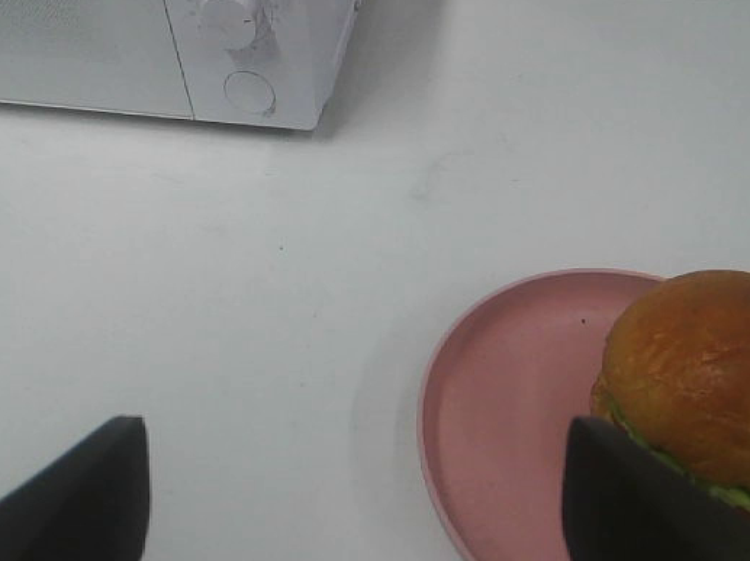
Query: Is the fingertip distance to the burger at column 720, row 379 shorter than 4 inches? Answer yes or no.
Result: no
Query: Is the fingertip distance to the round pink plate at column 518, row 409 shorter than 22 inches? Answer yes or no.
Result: yes
